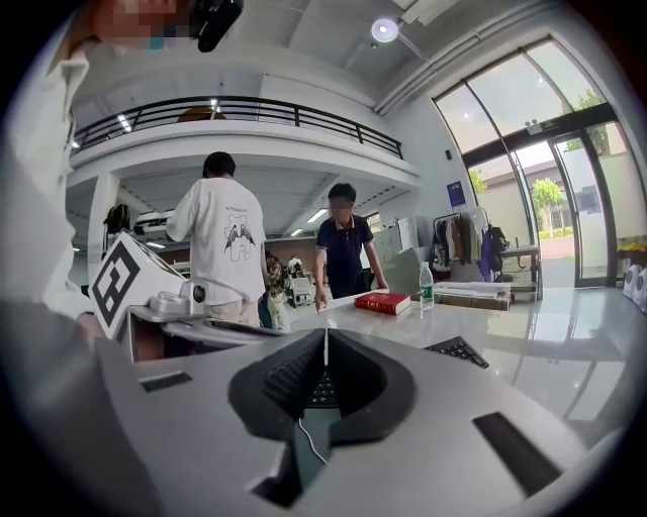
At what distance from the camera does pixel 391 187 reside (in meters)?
3.532

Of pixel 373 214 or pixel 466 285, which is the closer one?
pixel 466 285

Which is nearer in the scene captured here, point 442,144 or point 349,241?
point 349,241

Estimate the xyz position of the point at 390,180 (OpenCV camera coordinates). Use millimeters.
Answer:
(1258, -1448, 2651)

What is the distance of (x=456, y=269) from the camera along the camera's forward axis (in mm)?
2226

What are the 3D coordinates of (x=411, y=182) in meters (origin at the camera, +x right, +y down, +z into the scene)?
(1.873, -1.582, 2.876)

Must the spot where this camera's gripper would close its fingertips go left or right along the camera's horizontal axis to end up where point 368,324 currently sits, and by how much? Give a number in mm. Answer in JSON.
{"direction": "right", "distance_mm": 193}

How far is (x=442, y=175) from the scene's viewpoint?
2460 mm

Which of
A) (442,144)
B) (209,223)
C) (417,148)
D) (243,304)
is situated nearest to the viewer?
(209,223)

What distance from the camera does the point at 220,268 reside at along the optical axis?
636 millimetres

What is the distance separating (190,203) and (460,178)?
3.764 m

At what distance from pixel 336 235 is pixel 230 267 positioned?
766mm

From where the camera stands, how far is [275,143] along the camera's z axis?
66.70 inches

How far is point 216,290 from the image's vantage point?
24.65 inches

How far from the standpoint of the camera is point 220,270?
63.5 centimetres

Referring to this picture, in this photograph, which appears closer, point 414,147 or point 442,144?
point 442,144

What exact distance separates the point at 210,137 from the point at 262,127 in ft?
2.178

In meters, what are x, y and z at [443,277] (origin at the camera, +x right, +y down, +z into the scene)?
(2.187, 0.415, 2.417)

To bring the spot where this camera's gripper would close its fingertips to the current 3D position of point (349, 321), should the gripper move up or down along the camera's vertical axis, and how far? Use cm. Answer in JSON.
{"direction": "down", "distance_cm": 26.3}

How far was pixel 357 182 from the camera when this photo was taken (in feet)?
10.502

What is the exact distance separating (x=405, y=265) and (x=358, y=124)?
10.174 ft

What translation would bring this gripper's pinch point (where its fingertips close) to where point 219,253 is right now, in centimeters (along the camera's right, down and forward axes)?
(-49.0, -5.8, 52.8)

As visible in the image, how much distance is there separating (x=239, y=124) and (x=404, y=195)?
3604 millimetres

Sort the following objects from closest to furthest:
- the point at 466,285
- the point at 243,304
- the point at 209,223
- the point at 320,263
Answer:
the point at 209,223 → the point at 243,304 → the point at 320,263 → the point at 466,285

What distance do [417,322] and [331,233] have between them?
84.4 centimetres

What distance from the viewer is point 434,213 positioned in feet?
9.017

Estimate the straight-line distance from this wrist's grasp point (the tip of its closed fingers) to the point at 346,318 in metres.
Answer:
0.679
